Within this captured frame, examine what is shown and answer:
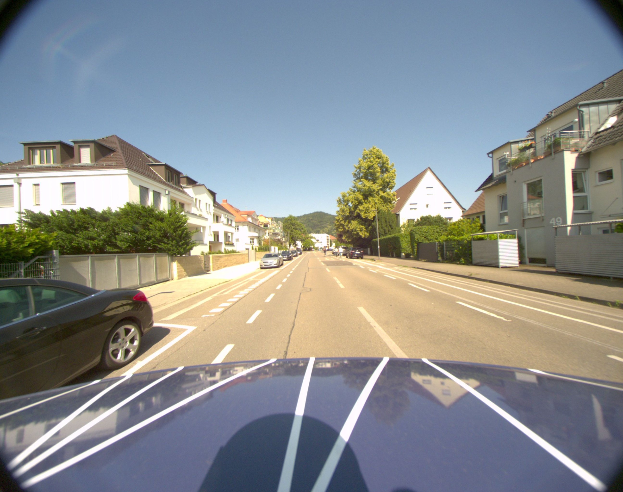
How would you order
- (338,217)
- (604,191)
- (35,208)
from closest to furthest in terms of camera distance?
(604,191)
(35,208)
(338,217)

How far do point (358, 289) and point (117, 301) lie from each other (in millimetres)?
7285

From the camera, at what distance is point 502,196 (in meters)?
17.3

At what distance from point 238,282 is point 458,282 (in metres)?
11.1

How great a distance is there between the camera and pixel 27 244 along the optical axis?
617 cm

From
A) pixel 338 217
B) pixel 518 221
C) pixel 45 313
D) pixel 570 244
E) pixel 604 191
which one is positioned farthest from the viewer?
pixel 338 217

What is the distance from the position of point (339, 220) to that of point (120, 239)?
31884 millimetres

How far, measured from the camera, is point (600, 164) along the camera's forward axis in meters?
11.3

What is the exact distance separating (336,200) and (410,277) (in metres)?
29.9

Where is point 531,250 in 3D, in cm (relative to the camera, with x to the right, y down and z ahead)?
(1363, 15, 1362)

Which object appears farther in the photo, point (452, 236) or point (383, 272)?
point (452, 236)

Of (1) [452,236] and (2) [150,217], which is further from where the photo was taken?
(1) [452,236]

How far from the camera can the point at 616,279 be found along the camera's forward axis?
738cm

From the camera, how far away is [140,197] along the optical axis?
1799 cm

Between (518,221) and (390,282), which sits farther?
(518,221)

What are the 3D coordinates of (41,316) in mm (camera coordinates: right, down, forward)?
(-3178, 797, 2563)

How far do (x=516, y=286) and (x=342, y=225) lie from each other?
31566mm

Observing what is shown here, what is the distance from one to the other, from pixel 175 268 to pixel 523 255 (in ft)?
70.9

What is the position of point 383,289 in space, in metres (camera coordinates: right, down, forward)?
(2.81, 1.63, 8.78)

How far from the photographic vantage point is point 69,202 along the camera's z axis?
1670 centimetres

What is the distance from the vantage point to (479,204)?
106 feet

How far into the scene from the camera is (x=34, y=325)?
7.58ft

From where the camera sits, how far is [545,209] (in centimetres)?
1267
